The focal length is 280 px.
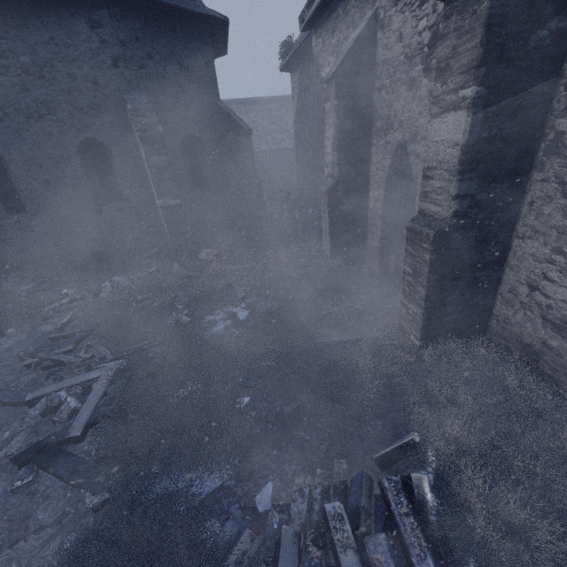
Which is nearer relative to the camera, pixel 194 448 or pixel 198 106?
pixel 194 448

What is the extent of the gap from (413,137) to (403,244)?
2207 millimetres

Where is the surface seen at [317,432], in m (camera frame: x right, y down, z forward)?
(0.46, 2.01, 3.81)

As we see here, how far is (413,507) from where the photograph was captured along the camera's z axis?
111 inches

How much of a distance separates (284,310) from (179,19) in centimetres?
960

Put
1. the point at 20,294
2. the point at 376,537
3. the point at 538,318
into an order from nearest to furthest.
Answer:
the point at 376,537 < the point at 538,318 < the point at 20,294

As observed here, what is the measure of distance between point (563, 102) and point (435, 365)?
11.5 ft

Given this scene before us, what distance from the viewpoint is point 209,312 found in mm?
6734

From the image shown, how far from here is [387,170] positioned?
666cm

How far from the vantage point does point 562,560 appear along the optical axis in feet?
7.84

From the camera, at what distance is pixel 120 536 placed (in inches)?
103

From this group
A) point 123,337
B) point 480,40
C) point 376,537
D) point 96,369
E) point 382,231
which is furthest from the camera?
point 382,231

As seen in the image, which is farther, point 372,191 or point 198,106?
point 198,106

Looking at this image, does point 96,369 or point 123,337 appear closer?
point 96,369

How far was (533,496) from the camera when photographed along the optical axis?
8.74 feet

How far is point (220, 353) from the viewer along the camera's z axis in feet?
16.7

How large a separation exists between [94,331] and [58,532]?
167 inches

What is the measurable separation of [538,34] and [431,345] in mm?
3905

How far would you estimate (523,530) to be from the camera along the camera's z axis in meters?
2.54

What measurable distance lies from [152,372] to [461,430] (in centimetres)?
463

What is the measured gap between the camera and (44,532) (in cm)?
301

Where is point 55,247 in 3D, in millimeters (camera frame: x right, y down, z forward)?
(-7582, -1192, 9422)

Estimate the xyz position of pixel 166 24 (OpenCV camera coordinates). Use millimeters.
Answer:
(-3503, -7734, 8461)
